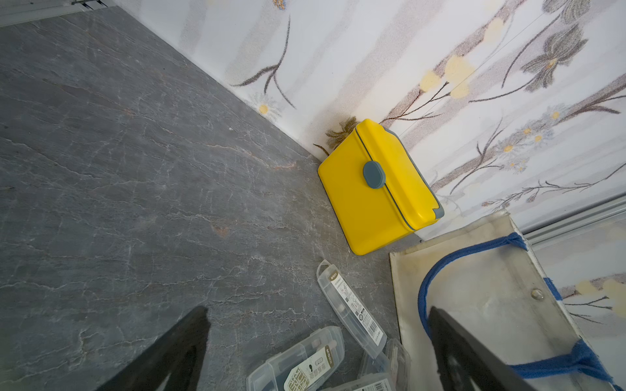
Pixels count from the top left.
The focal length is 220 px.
Which way, right or left, is the wrong direction to pan the camera to centre the blue strap handle at 568,363? Return JSON. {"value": "left"}
After flipping this image so left swaps with right, is the blue strap handle at 568,363 on the left or right? Return JSON. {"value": "left"}
